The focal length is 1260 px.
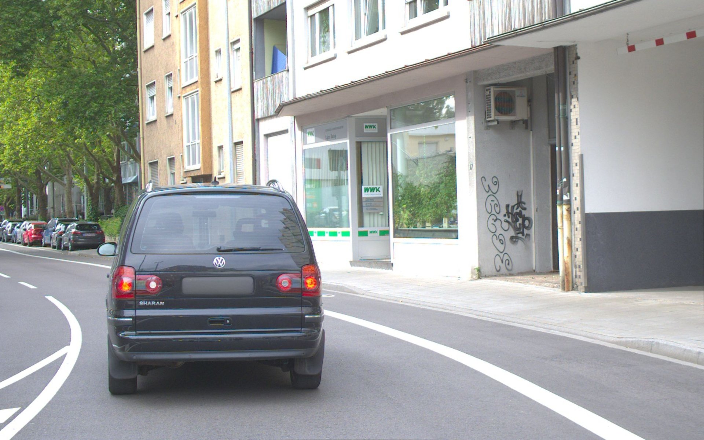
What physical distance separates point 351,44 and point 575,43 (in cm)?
1070

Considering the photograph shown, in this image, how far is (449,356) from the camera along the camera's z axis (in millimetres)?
13089

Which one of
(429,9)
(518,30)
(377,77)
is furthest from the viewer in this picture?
(377,77)

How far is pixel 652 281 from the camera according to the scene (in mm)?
19386

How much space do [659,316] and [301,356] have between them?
7.83m

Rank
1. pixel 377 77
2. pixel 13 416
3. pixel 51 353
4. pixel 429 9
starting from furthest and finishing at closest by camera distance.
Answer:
pixel 377 77 → pixel 429 9 → pixel 51 353 → pixel 13 416

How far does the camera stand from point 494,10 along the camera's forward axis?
2189 centimetres

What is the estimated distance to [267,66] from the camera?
1382 inches

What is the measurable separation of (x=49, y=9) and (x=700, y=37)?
42.7 m

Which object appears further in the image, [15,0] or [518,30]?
[15,0]

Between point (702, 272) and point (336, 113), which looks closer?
point (702, 272)

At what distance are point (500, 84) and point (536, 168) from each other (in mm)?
1787

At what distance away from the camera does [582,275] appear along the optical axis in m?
19.3

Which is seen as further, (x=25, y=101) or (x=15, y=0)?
(x=25, y=101)

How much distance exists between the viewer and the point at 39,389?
1103 cm

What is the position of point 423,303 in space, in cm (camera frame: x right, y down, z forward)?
(118, 141, 2024)

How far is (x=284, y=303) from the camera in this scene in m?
9.37

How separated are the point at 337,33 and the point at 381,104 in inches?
165

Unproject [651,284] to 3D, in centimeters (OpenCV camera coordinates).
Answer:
(466, 106, 1942)

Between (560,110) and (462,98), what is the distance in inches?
73.8

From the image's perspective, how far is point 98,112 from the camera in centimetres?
5326

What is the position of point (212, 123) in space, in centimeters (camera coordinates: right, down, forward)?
(-431, -288, 3960)

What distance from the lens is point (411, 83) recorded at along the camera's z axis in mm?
23834
